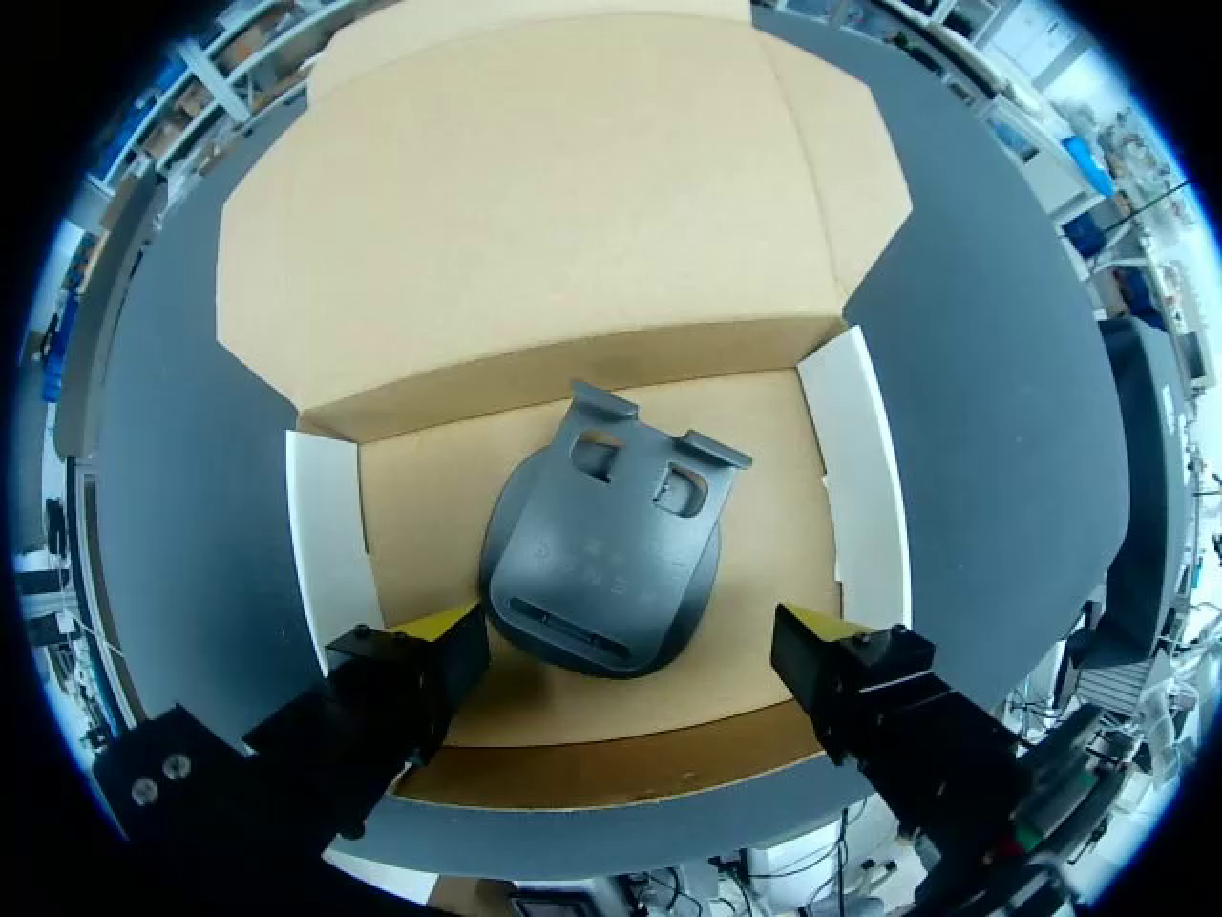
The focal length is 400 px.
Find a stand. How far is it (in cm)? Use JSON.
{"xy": [602, 554], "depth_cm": 13.3}
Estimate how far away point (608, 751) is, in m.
0.133
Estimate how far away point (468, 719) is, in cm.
13.9
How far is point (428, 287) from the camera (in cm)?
10.4
